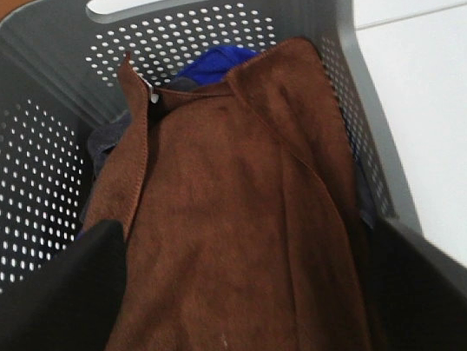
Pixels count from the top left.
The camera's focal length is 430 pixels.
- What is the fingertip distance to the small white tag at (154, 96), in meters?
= 0.264
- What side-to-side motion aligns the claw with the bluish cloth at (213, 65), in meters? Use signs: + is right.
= -0.027
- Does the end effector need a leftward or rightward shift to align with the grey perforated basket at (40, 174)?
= left
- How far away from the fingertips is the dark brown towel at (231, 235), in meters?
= 0.158
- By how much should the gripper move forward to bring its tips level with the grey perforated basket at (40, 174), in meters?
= 0.218
